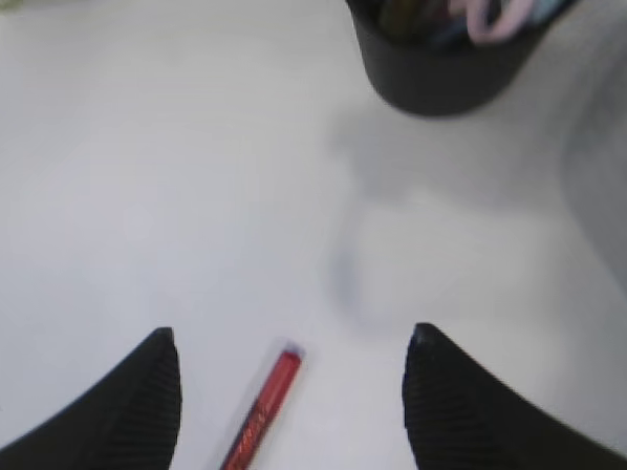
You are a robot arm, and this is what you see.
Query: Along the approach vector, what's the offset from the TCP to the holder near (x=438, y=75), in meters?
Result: 0.081
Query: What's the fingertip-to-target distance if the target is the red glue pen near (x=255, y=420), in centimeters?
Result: 16.9
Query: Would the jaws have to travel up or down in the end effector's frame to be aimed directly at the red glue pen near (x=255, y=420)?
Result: down
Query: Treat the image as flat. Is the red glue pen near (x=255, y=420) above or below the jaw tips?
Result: below
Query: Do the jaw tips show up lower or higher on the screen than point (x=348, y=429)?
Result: higher
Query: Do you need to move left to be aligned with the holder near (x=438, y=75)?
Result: no
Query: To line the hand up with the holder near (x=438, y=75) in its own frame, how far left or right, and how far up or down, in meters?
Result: right: 0.053, then up: 0.049
